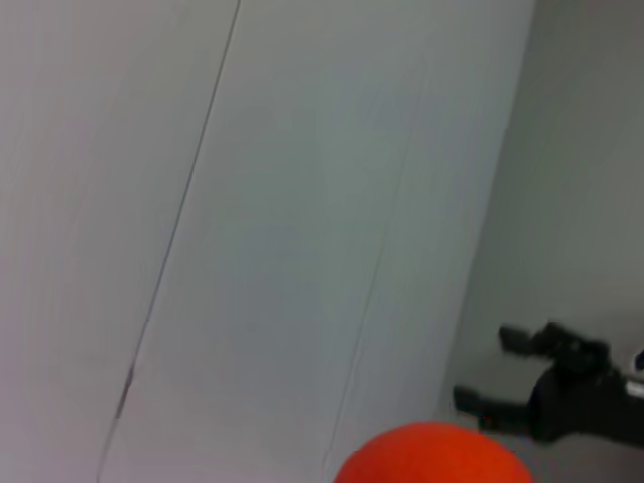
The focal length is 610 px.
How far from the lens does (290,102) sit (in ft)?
1.818

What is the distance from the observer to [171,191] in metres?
0.463

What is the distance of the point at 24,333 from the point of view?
1.291 feet

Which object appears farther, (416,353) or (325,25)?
(416,353)

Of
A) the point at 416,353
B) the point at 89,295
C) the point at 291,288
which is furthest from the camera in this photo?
the point at 416,353

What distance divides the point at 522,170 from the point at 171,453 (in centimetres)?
71.1

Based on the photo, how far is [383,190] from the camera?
71.8 cm

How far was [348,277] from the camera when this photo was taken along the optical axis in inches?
27.02

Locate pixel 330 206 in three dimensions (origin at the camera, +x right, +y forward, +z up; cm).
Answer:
(1.6, 63.5, 3.9)

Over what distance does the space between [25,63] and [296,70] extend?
25.0cm

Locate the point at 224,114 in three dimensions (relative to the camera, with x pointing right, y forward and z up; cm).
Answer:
(-7.2, 49.2, 10.4)

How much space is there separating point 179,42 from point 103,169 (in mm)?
109

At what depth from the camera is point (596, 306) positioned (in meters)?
0.897

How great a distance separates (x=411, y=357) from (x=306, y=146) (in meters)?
0.396

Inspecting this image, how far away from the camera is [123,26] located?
16.05 inches

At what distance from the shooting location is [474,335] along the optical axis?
0.975 meters

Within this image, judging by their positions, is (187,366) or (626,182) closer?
(187,366)

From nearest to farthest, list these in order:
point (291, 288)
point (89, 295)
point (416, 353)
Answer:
point (89, 295)
point (291, 288)
point (416, 353)

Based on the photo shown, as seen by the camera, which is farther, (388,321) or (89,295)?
(388,321)

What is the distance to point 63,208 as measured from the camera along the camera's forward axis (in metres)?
0.397

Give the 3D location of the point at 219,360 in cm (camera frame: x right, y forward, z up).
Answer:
(-8.4, 54.1, -10.3)

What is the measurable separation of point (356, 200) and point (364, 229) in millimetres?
41

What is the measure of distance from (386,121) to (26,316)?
1.453 ft
